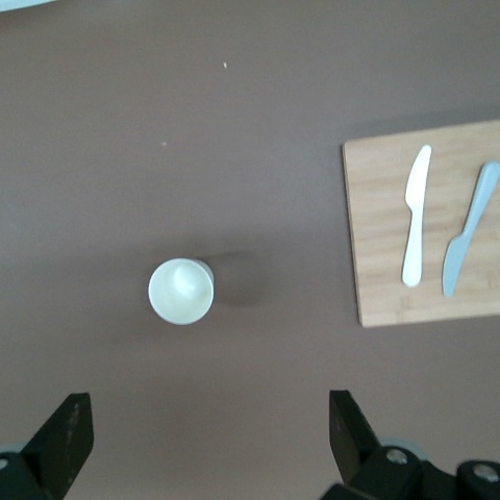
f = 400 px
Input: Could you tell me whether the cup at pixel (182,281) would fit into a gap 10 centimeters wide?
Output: yes
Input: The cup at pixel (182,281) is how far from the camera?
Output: I'd estimate 52.9 centimeters.
